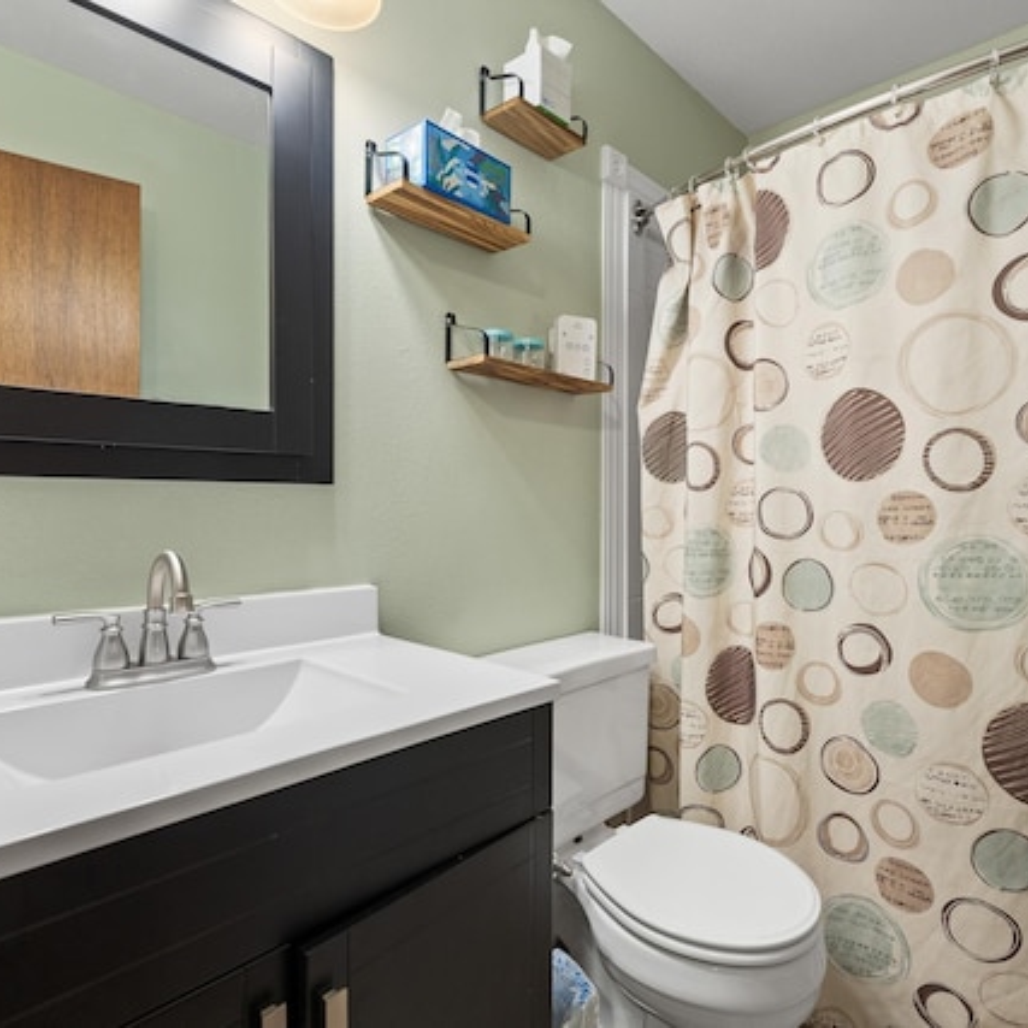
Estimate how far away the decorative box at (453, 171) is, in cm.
120.1
